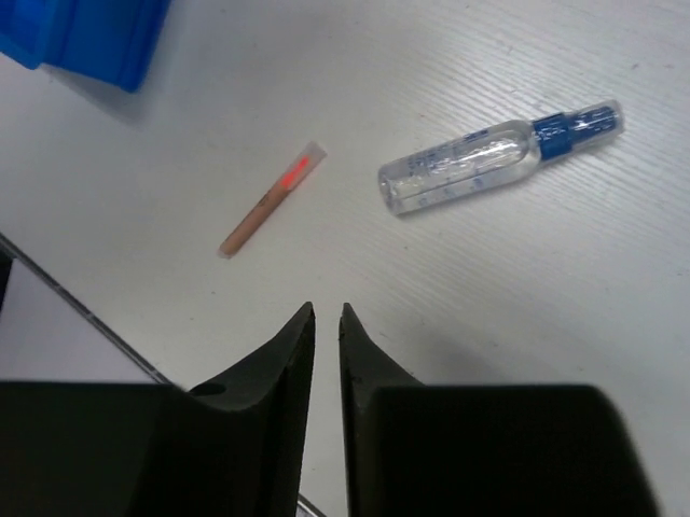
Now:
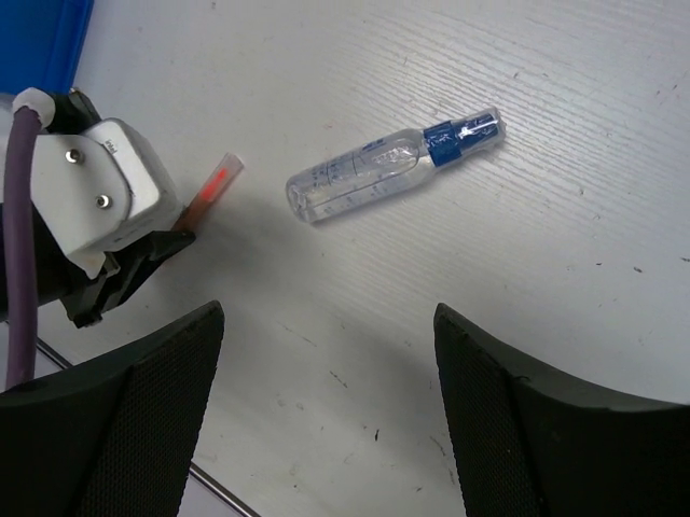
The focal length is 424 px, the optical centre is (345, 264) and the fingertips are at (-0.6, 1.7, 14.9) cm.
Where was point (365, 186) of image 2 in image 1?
[465, 178]
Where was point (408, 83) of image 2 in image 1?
[511, 73]
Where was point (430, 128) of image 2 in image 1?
[541, 120]
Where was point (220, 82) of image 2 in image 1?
[305, 68]
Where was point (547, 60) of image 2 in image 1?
[671, 51]
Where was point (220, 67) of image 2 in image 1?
[305, 52]
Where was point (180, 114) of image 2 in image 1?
[260, 100]
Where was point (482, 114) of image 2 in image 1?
[600, 107]
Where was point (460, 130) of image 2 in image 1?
[576, 123]
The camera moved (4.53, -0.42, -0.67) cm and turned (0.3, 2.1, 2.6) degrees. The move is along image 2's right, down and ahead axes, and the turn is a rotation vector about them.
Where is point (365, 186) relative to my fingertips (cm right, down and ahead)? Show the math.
In image 1: (465, 178)
Lens distortion: small
Without the rotation = (465, 178) rotated by (-0.3, -2.1, -2.6) degrees = (444, 176)
Parallax in x = 444 - 365 = 79 px
Pixels from centre = 444 - 345 = 99 px
Depth = (focal length × move right - pixels from centre × move ahead) / parallax = (424 × 4.53 - 99 × (-0.67)) / 79 = (1920.72 - (-66.33)) / 79 = 1987.05 / 79 = 25.2 cm
Right of the camera = (x - centre x) × depth / focal length = (365 - 345) × 25.2 / 424 = 1.2 cm
Down from the camera = (y - centre y) × depth / focal length = (186 - 264) × 25.2 / 424 = -4.6 cm
From the fingertips = (right, down, depth) - fingertips = (1.2, -4.6, 25.2) - (-0.6, 1.7, 14.9) = (1.8, -6.3, 10.3) cm
Between the fingers? no
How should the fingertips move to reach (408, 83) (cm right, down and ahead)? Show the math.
In image 1: (511, 73)
Lens distortion: small
Without the rotation = (511, 73) rotated by (-0.3, -2.1, -2.6) degrees = (484, 71)
Parallax in x = 484 - 408 = 76 px
Pixels from centre = 484 - 345 = 139 px
Depth = (focal length × move right - pixels from centre × move ahead) / parallax = (424 × 4.53 - 139 × (-0.67)) / 76 = (1920.72 - (-93.13)) / 76 = 2013.85 / 76 = 26.5 cm
Right of the camera = (x - centre x) × depth / focal length = (408 - 345) × 26.5 / 424 = 3.9 cm
Down from the camera = (y - centre y) × depth / focal length = (83 - 264) × 26.5 / 424 = -11.3 cm
From the fingertips = (right, down, depth) - fingertips = (3.9, -11.3, 26.5) - (-0.6, 1.7, 14.9) = (4.5, -13.0, 11.6) cm
Between the fingers? no
